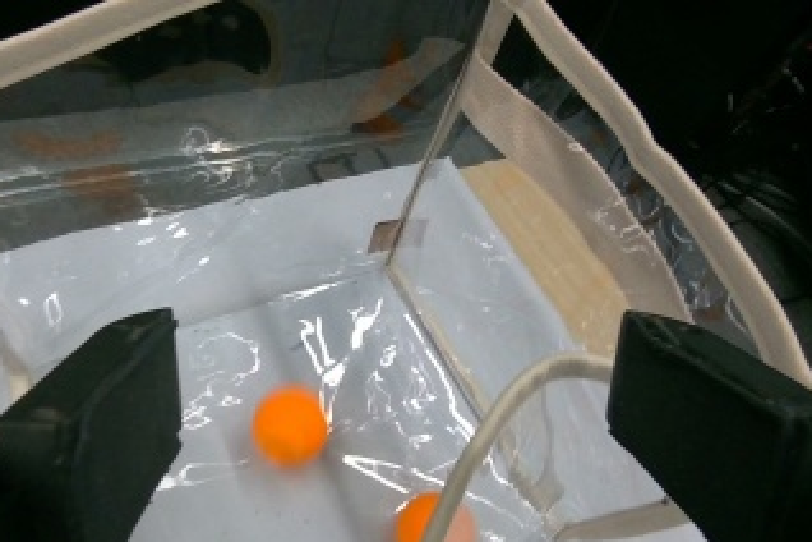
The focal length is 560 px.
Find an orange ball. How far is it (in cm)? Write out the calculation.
Location: (289, 418)
Edge pixels: (291, 387), (291, 466)
Size in the image = 466 - 387 = 79 px
Physical size ~ 4.3 cm
Distance from the camera = focal length * physical size / size in the image = 560 * 4.3 / 79 = 30.5 cm
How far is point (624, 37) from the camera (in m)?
1.181
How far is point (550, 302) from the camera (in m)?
0.406
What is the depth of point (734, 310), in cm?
15.8
